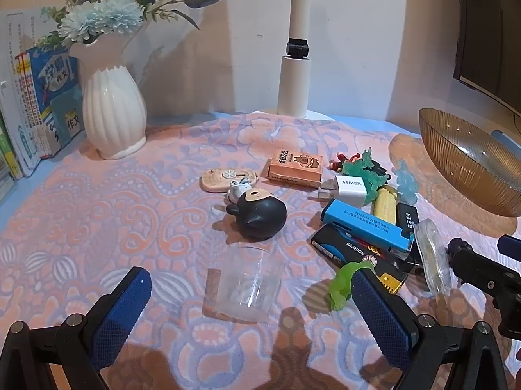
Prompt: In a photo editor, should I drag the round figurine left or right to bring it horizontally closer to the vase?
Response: left

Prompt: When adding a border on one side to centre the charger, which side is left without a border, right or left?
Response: left

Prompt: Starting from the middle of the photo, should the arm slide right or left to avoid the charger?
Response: left

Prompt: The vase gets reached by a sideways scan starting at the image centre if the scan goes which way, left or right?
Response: left

